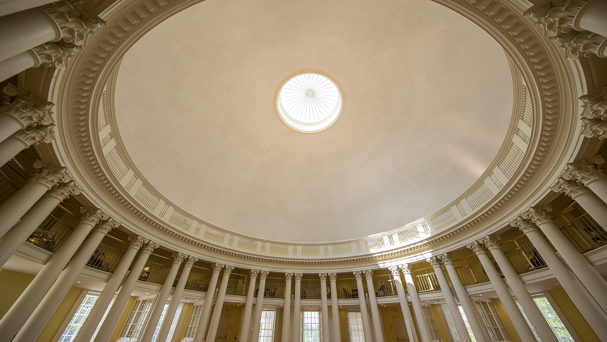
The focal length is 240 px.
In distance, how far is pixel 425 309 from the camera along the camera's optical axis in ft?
62.8

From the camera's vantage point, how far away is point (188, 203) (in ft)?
63.2

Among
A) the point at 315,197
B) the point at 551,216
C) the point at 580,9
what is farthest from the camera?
the point at 315,197

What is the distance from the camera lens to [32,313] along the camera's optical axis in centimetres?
938

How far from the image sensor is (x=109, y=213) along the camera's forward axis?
41.0 feet

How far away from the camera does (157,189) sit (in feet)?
56.4

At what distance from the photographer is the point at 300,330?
20359 mm

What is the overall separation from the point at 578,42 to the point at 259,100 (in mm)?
17343

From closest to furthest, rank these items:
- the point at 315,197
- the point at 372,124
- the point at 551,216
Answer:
the point at 551,216 → the point at 372,124 → the point at 315,197

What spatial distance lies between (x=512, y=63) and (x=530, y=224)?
7.89 meters

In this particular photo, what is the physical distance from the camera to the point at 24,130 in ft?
22.9

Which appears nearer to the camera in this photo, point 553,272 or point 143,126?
point 553,272

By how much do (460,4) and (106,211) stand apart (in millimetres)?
17033

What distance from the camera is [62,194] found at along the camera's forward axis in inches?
376

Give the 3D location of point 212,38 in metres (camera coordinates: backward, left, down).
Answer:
(-15.10, 5.83, -8.51)

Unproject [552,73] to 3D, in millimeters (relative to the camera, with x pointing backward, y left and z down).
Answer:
(-7316, -7734, -3015)

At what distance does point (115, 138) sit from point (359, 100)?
55.0ft

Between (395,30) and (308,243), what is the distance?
1856cm

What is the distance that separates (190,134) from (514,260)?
2408 cm

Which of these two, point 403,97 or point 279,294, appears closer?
point 403,97

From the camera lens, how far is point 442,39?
47.0ft

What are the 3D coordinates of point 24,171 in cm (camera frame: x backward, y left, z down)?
(-995, 1178, 1)
